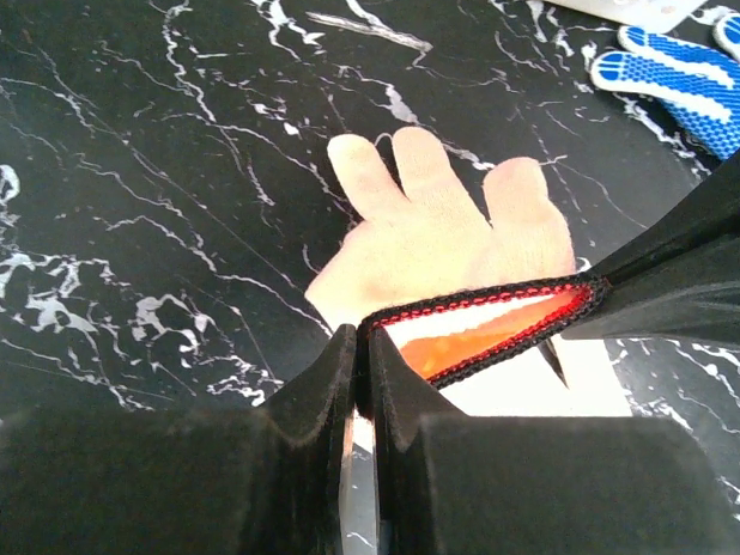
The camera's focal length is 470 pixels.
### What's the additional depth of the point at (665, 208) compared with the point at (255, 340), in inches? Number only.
1.6

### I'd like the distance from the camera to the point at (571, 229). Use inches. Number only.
11.6

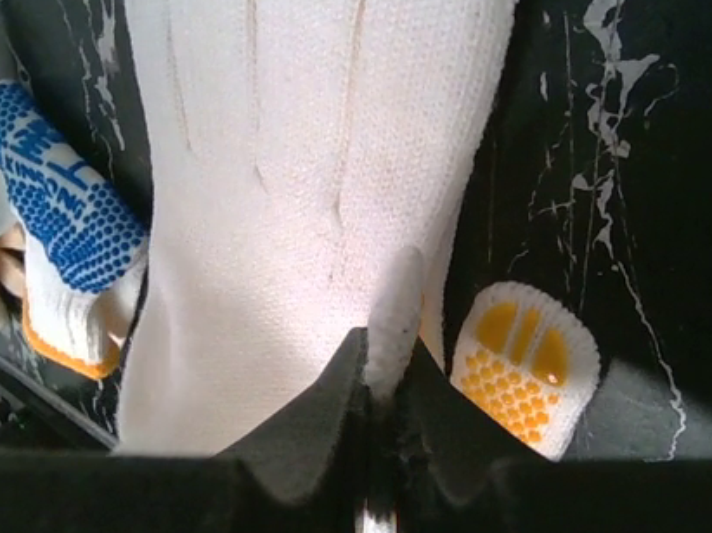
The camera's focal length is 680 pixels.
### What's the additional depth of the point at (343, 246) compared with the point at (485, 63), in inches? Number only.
1.4

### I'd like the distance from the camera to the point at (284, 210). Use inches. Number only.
6.7

